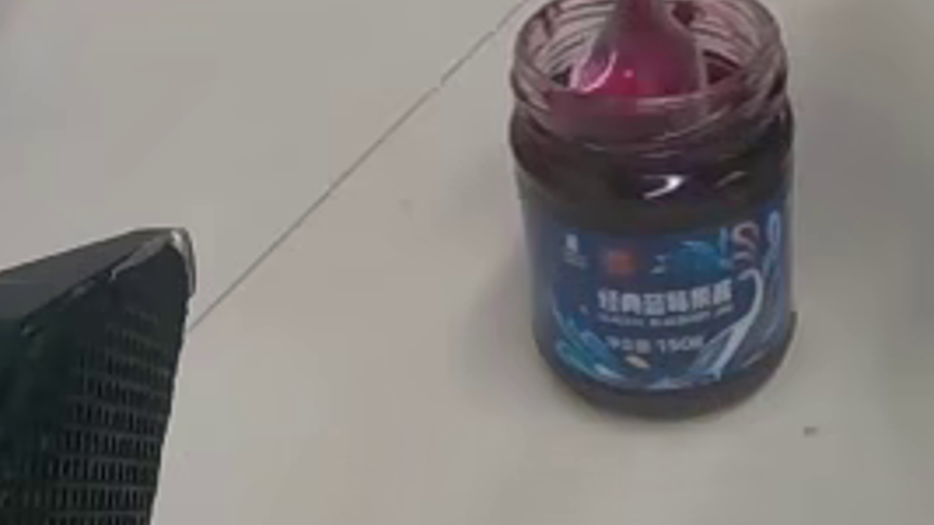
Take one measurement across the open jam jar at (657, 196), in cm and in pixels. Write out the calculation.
True span ≈ 5.1 cm
Endpoints: (519, 196), (788, 196)
Span in pixels = 788 - 519 = 269 px
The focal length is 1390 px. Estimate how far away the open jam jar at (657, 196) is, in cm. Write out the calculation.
Depth = focal length × true span / span in pixels = 1390 × 5.1 / 269 = 26.4 cm
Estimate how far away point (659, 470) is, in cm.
28.0
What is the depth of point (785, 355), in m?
0.30
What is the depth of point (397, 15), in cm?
43.8
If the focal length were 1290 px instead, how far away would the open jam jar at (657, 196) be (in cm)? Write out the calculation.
Depth = focal length × true span / span in pixels = 1290 × 5.1 / 269 = 24.5 cm
